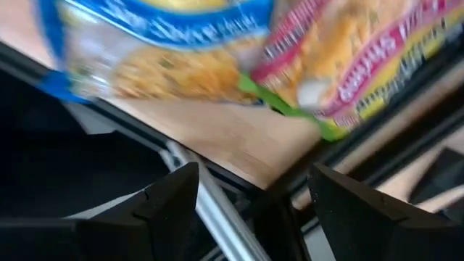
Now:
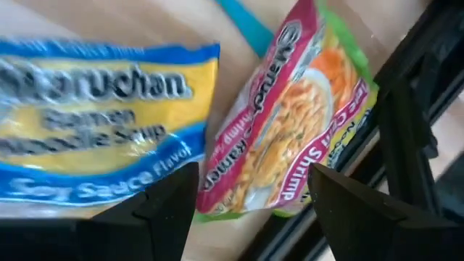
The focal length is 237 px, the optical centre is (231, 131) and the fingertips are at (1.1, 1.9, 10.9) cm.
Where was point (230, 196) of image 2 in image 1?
[287, 70]
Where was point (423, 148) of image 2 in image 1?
out of view
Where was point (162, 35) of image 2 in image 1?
out of view
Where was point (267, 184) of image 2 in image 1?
[324, 75]
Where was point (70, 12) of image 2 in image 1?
out of view
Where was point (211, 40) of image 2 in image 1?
out of view
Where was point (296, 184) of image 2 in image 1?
[358, 81]
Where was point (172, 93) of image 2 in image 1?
out of view
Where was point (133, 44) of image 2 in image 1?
out of view
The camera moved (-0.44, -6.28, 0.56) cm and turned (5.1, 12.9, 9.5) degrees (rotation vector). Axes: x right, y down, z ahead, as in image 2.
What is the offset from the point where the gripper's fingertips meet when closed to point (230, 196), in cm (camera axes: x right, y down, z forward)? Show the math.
Match in image 1: (287, 70)
Lens distortion: small
Corrected for the turn = (287, 70) rotated by (-5.1, -12.9, -9.5) degrees = (224, 89)
Parallax in y = 89 − 196 = -107 px
Pixels from centre = 89 − 131 = -42 px
Depth = (focal length × move down − pixels from centre × move ahead) ÷ parallax = (237 × (-6.28) − (-42) × 0.56) ÷ (-107) = (-1488.36 − (-23.52)) ÷ (-107) = -1464.84 ÷ (-107) = 13.7 cm
Right of the camera = (x − centre x) × depth ÷ focal length = (230 − 231) × 13.7 ÷ 237 = -0.1 cm
Down from the camera = (y − centre y) × depth ÷ focal length = (196 − 131) × 13.7 ÷ 237 = 3.8 cm
From the fingertips = (right, down, depth) − fingertips = (-0.1, 3.8, 13.7) − (1.1, 1.9, 10.9) = (-1.2, 1.9, 2.8) cm
Would closing now pinch that exact spot? no
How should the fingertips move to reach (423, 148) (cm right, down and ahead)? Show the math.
Match in image 1: out of view, so can't triangulate
Depth ≈ 15.5 cm
Right of the camera = (x − centre x) × depth ÷ focal length = (423 − 231) × 15.5 ÷ 237 = 12.6 cm
Down from the camera = (y − centre y) × depth ÷ focal length = (148 − 131) × 15.5 ÷ 237 = 1.1 cm
From the fingertips = (right, down, depth) − fingertips = (12.6, 1.1, 15.5) − (1.1, 1.9, 10.9) = (11.5, -0.8, 4.6) cm
Would closing now pinch that exact spot? no
